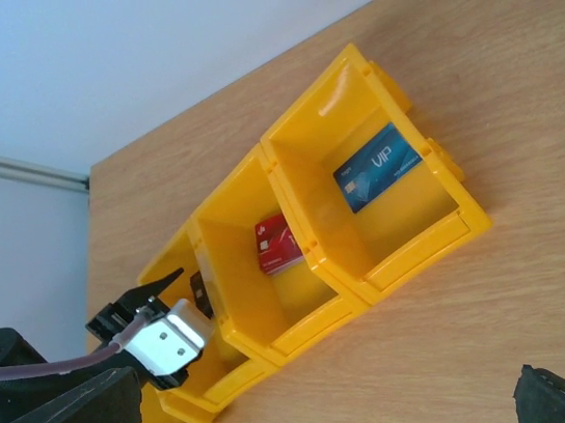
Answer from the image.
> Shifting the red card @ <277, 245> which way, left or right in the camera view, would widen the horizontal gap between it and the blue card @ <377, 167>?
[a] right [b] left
b
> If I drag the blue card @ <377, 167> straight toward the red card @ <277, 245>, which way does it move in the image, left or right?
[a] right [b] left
b
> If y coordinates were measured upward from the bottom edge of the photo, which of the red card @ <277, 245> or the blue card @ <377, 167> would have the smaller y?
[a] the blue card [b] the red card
b
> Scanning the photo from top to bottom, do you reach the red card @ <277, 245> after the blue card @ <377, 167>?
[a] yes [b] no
a
